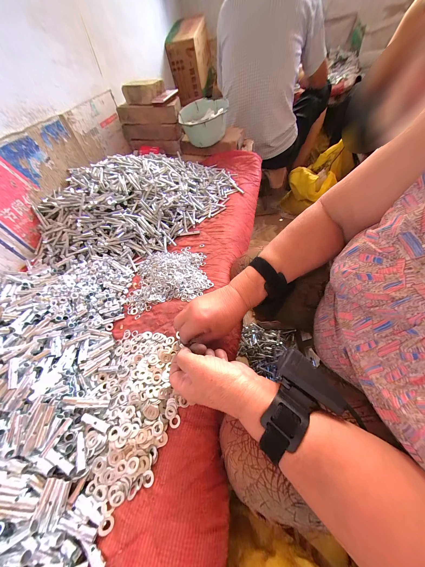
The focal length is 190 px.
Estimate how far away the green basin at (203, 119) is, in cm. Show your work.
Endpoints: (203, 97), (203, 148)
Physical span ≈ 19.4 cm
Span in the image = 148 − 97 = 51 px
Depth = focal length × physical span ÷ span in the image = 190 × 19.4 ÷ 51 = 72.3 cm
